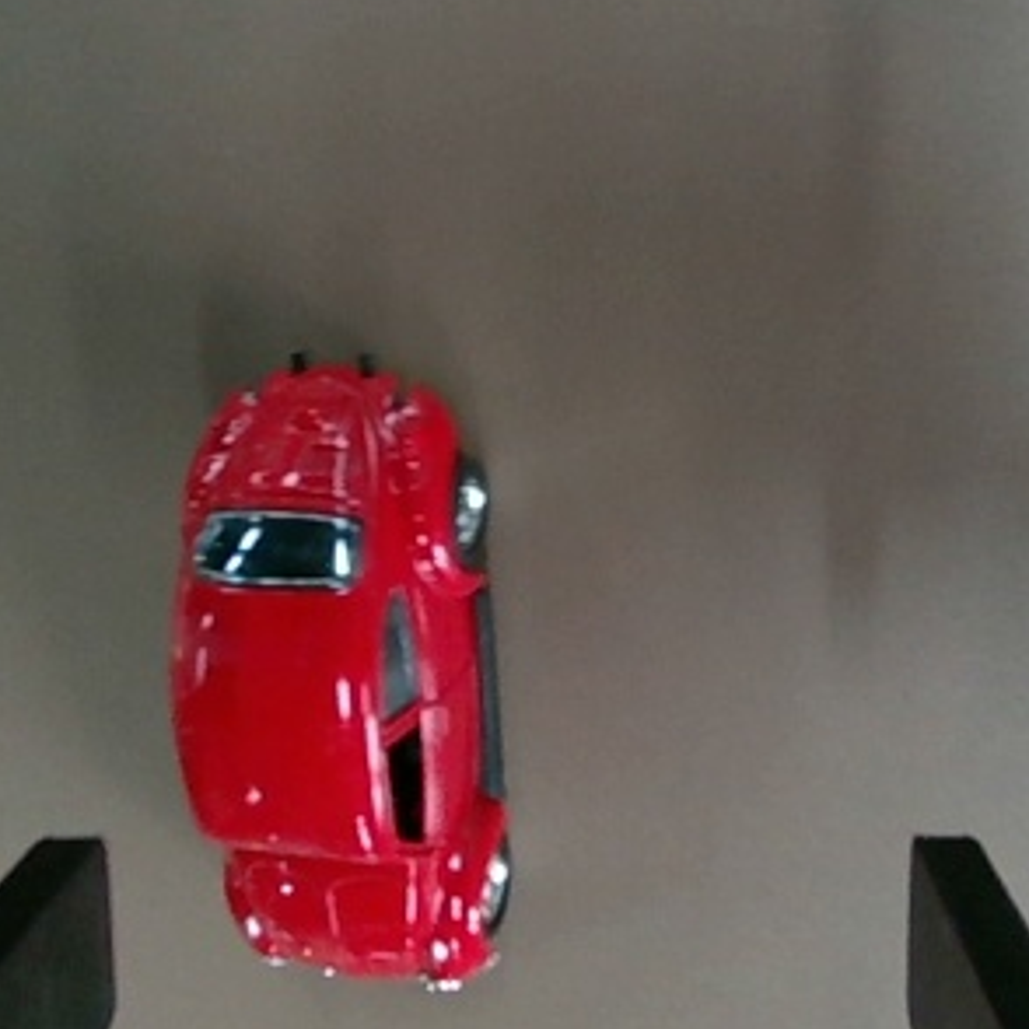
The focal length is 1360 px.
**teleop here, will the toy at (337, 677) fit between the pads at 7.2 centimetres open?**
Yep.

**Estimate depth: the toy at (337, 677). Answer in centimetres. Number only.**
19.4

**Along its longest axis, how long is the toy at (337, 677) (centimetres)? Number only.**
10.0

